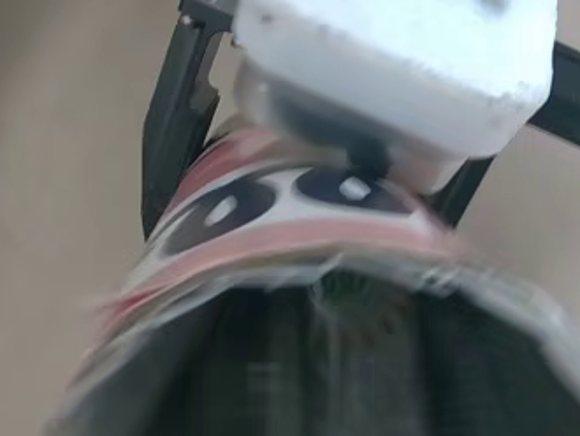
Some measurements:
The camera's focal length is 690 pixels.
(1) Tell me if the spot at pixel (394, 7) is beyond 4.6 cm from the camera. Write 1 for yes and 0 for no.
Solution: 1
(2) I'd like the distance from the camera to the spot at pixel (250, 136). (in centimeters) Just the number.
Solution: 12.2
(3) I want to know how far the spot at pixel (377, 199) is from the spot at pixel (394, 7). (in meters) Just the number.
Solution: 0.028
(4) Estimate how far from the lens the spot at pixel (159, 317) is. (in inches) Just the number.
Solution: 2.6
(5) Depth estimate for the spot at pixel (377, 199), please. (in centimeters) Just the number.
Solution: 9.2
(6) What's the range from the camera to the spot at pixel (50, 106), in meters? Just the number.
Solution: 0.231
